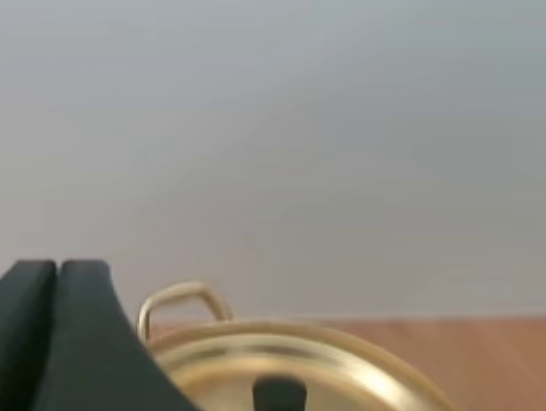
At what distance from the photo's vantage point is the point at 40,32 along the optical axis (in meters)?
0.447

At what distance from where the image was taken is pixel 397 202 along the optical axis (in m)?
0.539

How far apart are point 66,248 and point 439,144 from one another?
0.254 metres

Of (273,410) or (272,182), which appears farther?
(272,182)

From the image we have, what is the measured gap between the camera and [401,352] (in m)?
0.545

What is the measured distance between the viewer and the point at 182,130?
1.610ft

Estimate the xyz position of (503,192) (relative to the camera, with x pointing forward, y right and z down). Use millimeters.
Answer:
(549, 150, -10)

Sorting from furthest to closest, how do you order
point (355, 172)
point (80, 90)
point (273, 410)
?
point (355, 172) > point (80, 90) > point (273, 410)

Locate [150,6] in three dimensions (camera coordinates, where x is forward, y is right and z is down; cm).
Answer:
(45.2, -7.3, -11.9)

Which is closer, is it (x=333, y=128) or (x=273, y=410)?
(x=273, y=410)

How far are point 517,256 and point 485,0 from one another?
18.3 centimetres

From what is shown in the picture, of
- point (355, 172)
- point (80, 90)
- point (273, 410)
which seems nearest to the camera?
point (273, 410)

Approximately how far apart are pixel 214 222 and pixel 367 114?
0.400ft

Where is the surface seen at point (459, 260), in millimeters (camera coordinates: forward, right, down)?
(567, 125, 36)

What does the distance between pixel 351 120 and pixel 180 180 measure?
11.6cm

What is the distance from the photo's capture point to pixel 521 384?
0.522 metres

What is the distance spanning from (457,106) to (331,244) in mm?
122

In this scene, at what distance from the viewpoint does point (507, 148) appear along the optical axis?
53.5 cm

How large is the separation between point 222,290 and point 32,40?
21.4 centimetres

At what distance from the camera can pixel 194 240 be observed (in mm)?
526

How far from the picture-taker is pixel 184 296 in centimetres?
42.1

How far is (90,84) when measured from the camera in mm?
466
